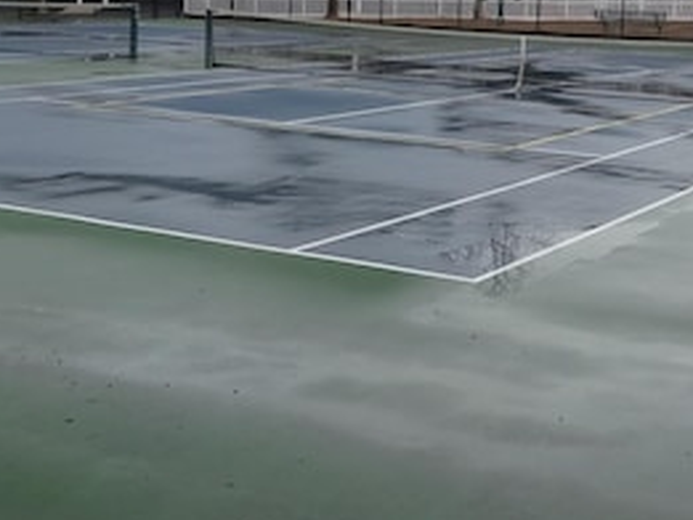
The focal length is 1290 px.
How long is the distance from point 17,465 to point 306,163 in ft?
26.4

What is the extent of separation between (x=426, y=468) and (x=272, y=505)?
653 mm

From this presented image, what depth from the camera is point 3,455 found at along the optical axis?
518cm

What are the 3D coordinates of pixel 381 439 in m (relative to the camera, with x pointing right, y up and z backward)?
(0.15, -0.72, -5.34)

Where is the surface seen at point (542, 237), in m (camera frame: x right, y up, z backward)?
(1.44, 0.16, -9.35)

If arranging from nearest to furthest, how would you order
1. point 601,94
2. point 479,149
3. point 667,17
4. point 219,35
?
1. point 479,149
2. point 601,94
3. point 219,35
4. point 667,17

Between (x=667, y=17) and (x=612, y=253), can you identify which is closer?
(x=612, y=253)

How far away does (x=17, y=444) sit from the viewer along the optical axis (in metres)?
5.28

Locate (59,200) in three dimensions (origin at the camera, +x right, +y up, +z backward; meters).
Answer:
(-2.23, 0.49, -10.51)

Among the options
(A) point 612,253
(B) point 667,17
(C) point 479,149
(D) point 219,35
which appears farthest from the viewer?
(B) point 667,17

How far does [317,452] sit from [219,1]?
46.3 meters

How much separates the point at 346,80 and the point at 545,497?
18.6 metres

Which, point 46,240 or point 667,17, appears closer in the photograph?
point 46,240

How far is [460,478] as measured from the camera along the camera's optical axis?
4937mm

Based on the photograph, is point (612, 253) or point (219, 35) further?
point (219, 35)

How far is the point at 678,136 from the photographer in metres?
16.0

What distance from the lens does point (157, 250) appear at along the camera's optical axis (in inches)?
343

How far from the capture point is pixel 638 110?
19.2 meters

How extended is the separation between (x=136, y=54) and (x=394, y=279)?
19.9m

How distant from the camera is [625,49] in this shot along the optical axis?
124ft

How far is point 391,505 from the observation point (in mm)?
4715

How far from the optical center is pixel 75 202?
34.1 ft

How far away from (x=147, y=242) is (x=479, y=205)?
2989 mm
